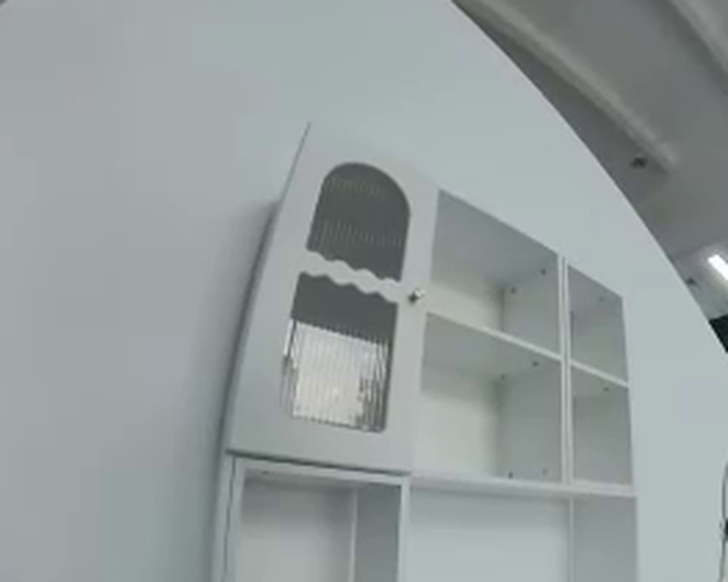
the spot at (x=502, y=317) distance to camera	1.22 m
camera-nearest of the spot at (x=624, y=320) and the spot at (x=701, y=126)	the spot at (x=624, y=320)
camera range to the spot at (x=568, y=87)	5.03 m
